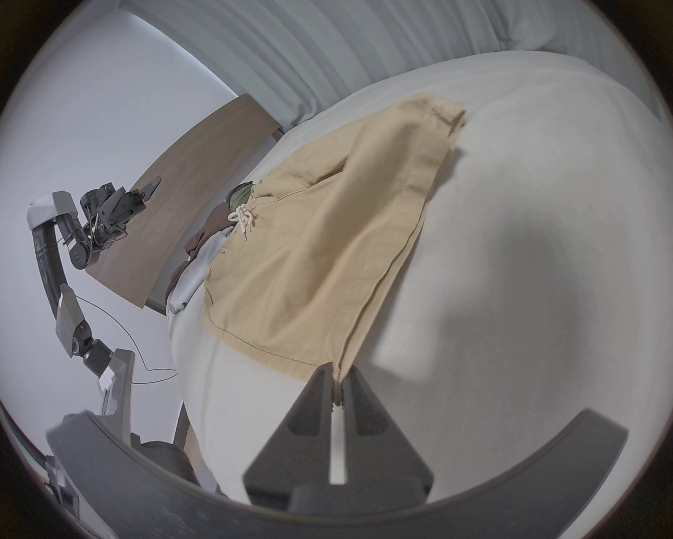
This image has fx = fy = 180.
nearer item, the spot at column 464, row 216 vs the spot at column 319, row 258 = spot at column 464, row 216
the spot at column 443, row 218 depth value (cm) = 11.2
the spot at column 220, row 356 depth (cm) = 19.7
camera-to-spot at column 372, row 259 distance (cm) = 12.2
est. distance the spot at column 440, row 125 to the spot at column 372, row 259 (cm) = 15.3
